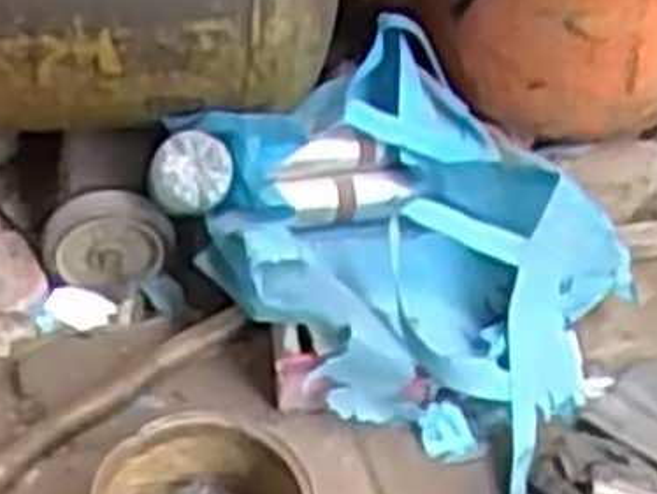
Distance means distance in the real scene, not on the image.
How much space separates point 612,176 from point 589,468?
37.0 cm

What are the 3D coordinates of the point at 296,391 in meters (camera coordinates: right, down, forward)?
(-0.026, 0.116, 1.086)

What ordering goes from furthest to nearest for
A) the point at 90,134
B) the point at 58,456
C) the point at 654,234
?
the point at 654,234 → the point at 90,134 → the point at 58,456

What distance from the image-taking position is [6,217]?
1227 millimetres

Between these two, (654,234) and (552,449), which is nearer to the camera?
(552,449)

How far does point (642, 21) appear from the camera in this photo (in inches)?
49.37

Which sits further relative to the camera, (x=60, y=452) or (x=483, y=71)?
(x=483, y=71)

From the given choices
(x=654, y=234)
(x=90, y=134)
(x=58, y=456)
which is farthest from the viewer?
(x=654, y=234)

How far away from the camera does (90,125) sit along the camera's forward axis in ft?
3.753

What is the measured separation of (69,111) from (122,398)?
0.240 meters

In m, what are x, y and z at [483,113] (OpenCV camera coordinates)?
(0.159, -0.136, 1.392)

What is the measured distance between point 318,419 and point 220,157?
0.229m

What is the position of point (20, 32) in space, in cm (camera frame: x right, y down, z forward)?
(-22.8, -15.8, 99.4)

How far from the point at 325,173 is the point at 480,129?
18.9 centimetres

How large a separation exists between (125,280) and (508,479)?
389 mm

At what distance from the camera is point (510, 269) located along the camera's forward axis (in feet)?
3.796

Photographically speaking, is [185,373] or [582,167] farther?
[582,167]

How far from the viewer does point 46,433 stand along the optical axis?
3.460 feet

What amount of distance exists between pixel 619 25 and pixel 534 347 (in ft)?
1.045

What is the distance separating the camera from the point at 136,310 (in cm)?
119.8

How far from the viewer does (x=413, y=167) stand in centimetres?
123.8

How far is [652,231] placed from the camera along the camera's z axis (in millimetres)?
1311

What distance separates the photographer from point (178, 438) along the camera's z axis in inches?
39.15
